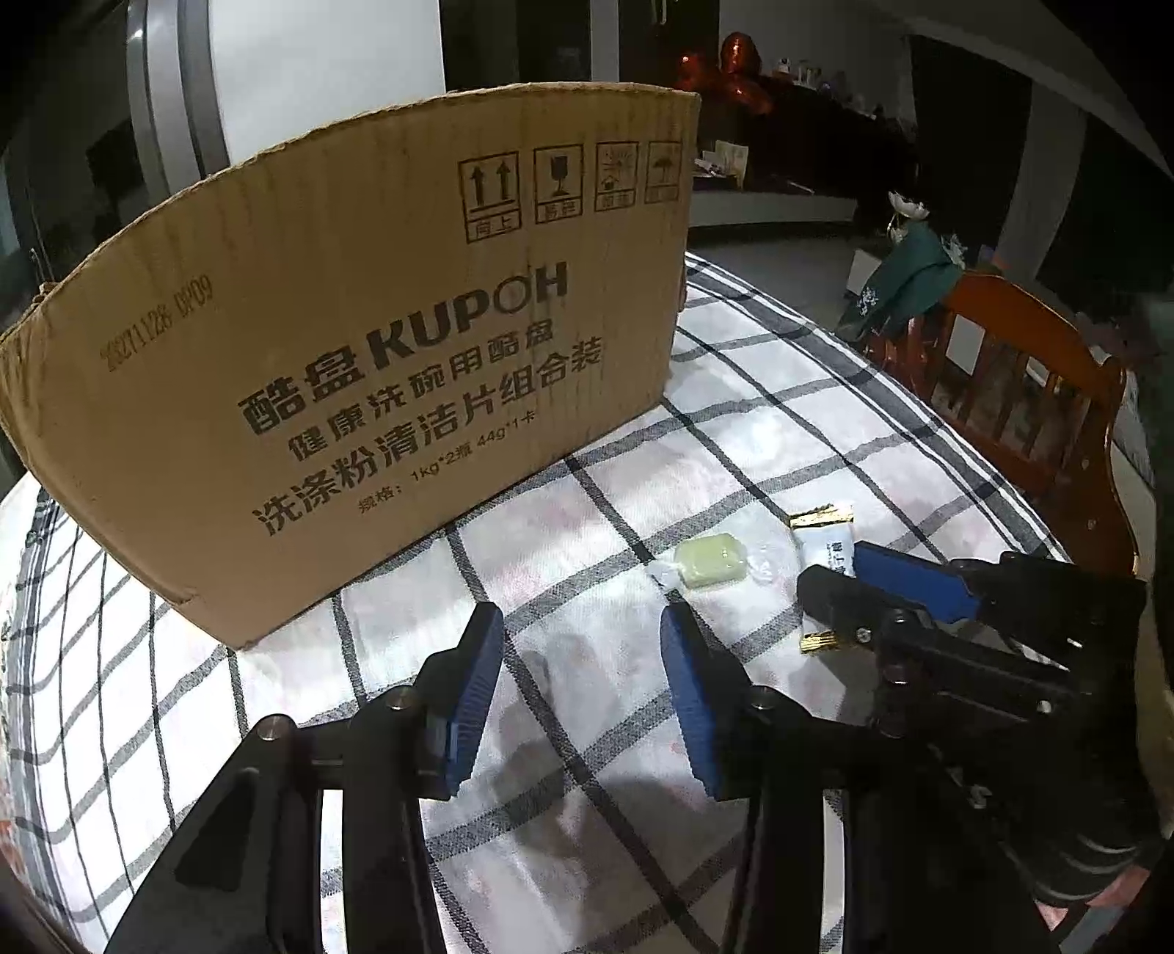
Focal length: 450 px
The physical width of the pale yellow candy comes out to 1.8 cm.
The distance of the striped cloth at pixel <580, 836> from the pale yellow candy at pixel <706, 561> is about 10.4 cm.
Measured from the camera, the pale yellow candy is 15.9 cm away.
